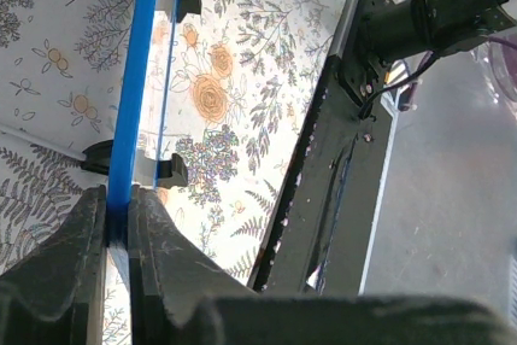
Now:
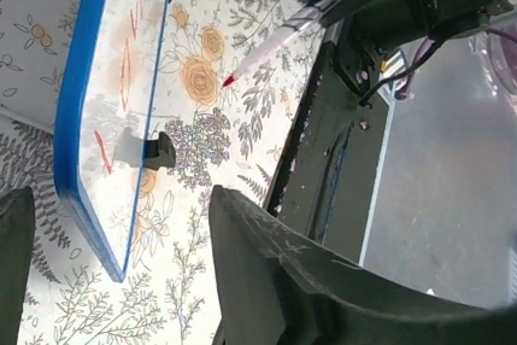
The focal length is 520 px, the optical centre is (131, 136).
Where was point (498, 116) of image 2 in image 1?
[499, 124]
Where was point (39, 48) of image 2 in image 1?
[55, 72]
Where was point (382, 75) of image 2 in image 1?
[385, 86]
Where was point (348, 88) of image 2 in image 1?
[353, 101]
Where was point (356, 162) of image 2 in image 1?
[360, 174]
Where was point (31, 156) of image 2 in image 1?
[49, 177]
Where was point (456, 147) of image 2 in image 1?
[457, 156]
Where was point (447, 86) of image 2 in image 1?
[449, 95]
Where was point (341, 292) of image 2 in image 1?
on the gripper
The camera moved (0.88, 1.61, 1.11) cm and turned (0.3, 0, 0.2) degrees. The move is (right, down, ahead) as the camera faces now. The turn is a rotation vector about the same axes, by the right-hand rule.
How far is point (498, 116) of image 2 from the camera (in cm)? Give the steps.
Match in image 1: (499, 124)
Lens distortion: small
Without the rotation = (499, 124) rotated by (-0.3, 0, -0.2) degrees = (499, 125)
Shift in y = 125 - 116 = 9 px, too small to triangulate
Depth ≈ 85.0 cm
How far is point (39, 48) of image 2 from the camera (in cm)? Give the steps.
Match in image 1: (55, 72)
Lens distortion: small
Without the rotation = (55, 72) rotated by (-0.3, 0, -0.2) degrees = (55, 75)
Shift in y = 75 - 48 = 27 px
Pixels from centre = 75 - 136 = -61 px
Depth = (focal length · move down - pixels from centre · move ahead) / shift = (520 · 1.61 - (-61) · 1.11) / 27 = (837.2 - (-67.71)) / 27 = 904.91 / 27 = 33.5 cm
